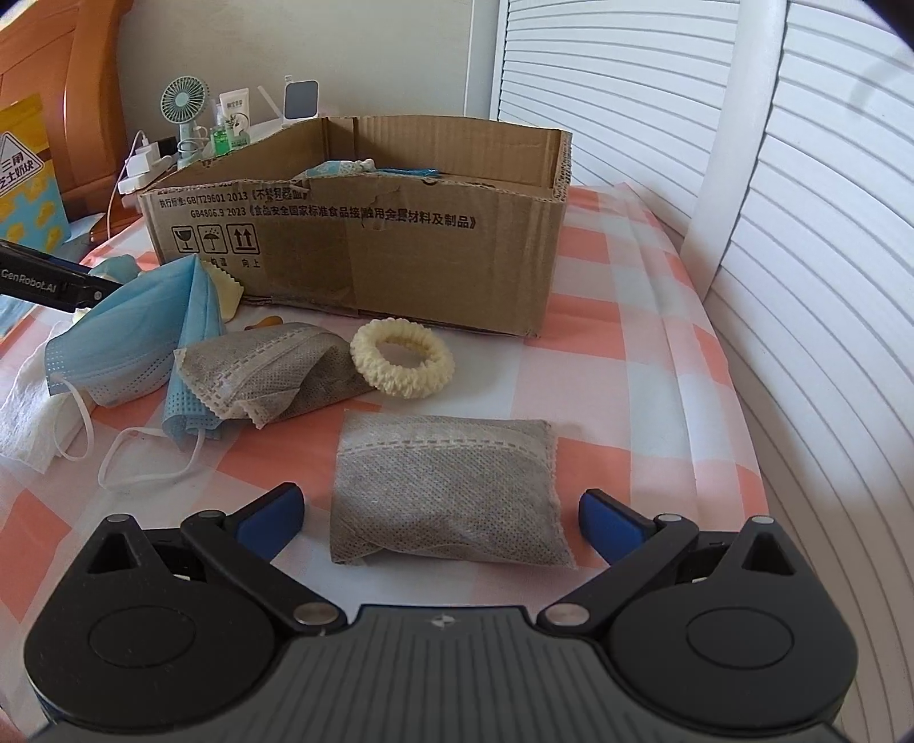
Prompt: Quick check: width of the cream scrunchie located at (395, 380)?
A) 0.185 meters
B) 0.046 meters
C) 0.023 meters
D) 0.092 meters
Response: B

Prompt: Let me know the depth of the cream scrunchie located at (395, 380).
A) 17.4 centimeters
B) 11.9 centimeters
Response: A

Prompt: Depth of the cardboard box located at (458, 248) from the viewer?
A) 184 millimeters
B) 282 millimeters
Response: A

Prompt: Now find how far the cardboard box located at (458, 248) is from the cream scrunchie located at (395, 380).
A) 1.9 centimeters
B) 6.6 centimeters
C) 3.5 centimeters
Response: B

